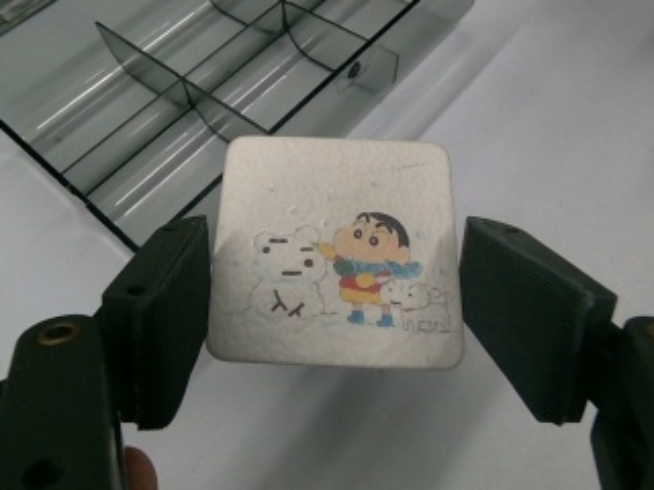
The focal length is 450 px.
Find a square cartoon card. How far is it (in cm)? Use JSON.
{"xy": [336, 295], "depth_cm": 9.1}
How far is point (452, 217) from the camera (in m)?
0.098
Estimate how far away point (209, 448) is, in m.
0.135
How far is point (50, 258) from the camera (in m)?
0.171
